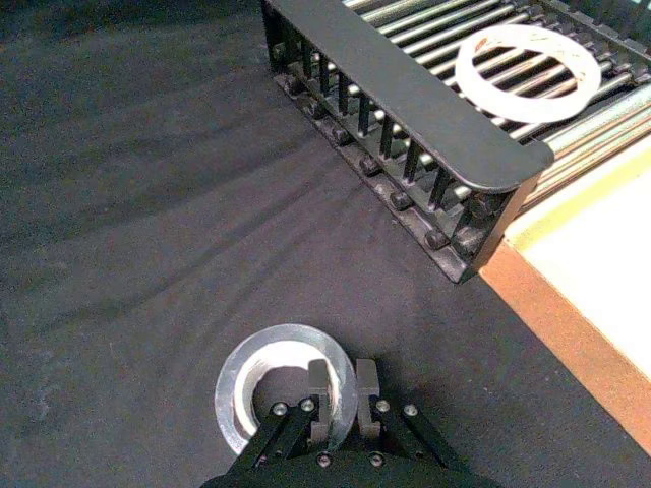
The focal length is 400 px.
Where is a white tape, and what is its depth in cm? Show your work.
Position in the image: (519, 109)
Endpoints: (456, 74), (600, 74)
Span in the image = 600 − 456 = 144 px
Real span ≈ 9.3 cm
Depth = focal length × real span / span in the image = 400 × 9.3 / 144 = 25.8 cm
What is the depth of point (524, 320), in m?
0.20
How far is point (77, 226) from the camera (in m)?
0.25
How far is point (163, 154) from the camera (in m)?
0.28
